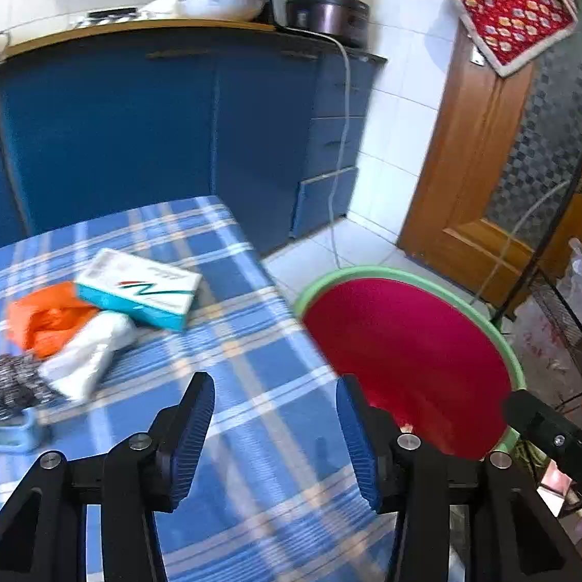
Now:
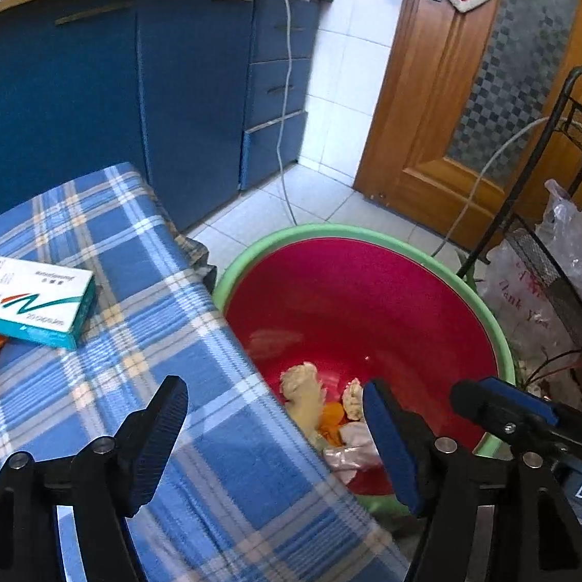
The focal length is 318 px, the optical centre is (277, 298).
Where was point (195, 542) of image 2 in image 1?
[269, 488]
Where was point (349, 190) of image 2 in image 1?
[392, 247]
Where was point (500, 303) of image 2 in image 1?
[523, 352]
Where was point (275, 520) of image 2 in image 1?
[336, 475]
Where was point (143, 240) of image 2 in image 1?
[236, 259]
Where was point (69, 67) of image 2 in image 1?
[154, 100]
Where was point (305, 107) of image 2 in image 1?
[357, 163]
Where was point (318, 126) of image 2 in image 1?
[367, 182]
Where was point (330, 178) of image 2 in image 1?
[375, 234]
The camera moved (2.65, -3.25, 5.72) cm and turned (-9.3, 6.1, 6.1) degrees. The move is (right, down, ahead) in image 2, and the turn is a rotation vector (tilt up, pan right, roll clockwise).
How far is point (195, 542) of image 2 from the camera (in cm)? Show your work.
In image 1: (269, 488)
Lens distortion: too large to triangulate
Depth ≈ 11.2 cm
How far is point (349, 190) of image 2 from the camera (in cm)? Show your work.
In image 1: (392, 247)
Lens distortion: too large to triangulate
Depth ≈ 127.3 cm
